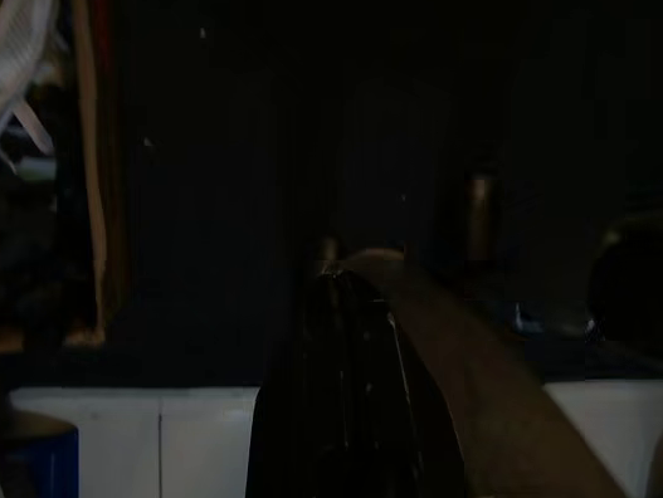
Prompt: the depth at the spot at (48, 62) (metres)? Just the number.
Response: 0.408

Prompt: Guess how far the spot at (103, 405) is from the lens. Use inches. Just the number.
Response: 24.8

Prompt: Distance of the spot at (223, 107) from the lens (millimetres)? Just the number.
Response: 574

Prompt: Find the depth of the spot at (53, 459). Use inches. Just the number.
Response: 23.9

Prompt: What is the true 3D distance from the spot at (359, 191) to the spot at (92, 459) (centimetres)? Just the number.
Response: 47.9

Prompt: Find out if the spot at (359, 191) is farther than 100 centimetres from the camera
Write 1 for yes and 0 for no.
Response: 0

